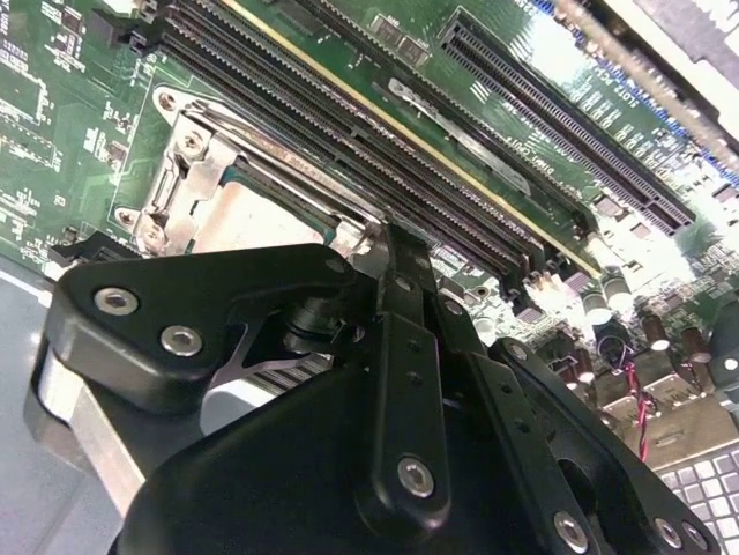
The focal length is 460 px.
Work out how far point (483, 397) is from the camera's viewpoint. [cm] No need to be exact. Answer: 9 cm.
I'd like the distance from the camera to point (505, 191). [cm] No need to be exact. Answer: 14 cm.
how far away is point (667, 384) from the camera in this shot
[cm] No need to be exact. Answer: 17 cm.
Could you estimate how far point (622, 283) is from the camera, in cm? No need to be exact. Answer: 16 cm.
